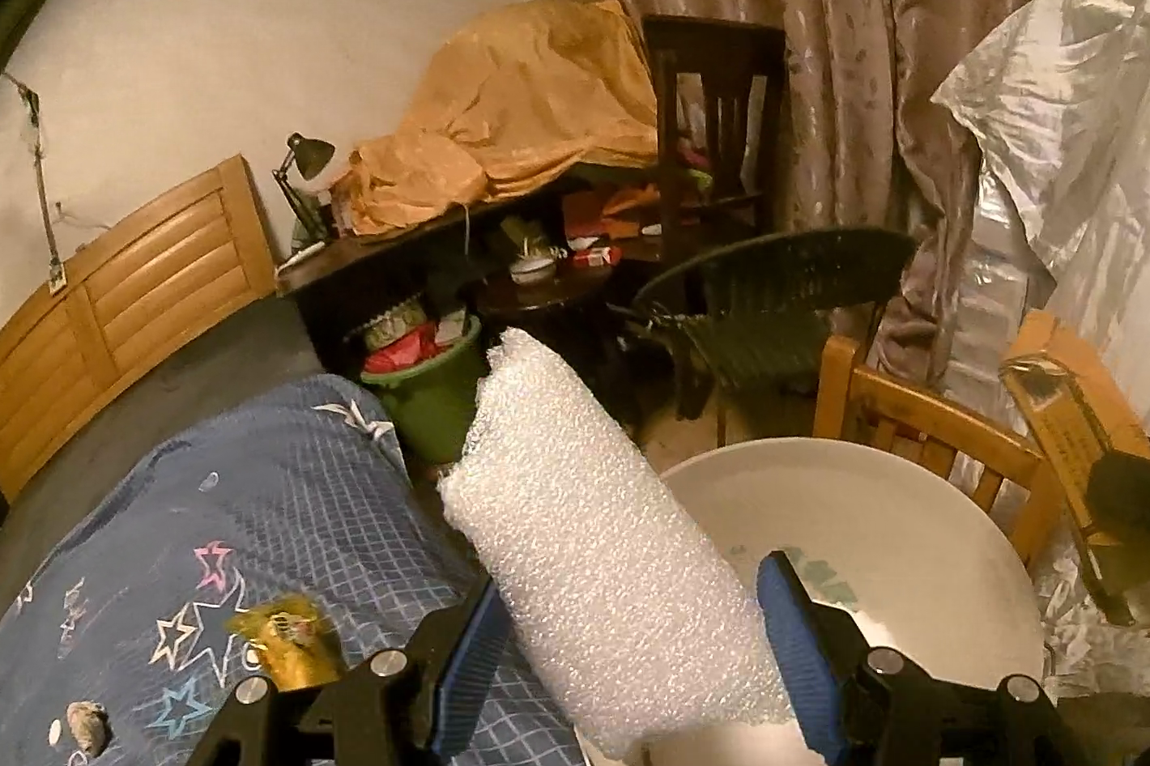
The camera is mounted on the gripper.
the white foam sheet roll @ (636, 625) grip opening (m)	0.048
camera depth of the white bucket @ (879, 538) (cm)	31.7
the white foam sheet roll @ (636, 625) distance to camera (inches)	4.1
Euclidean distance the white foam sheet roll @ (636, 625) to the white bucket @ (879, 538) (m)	0.274
